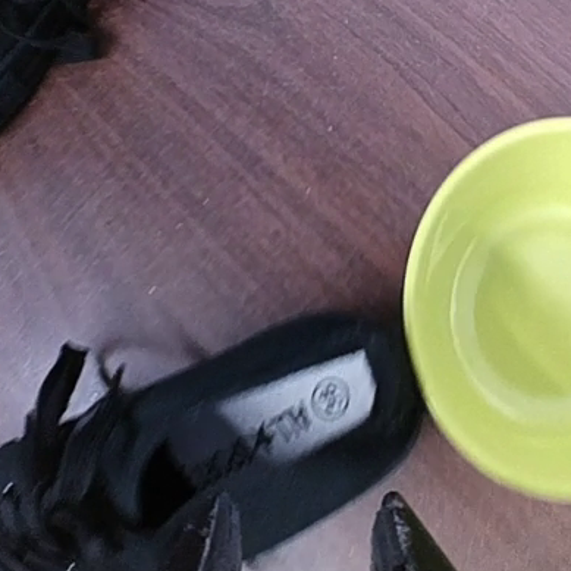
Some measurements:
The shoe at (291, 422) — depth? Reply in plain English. The range from the camera to the shoe at (291, 422) is 5.5 in.
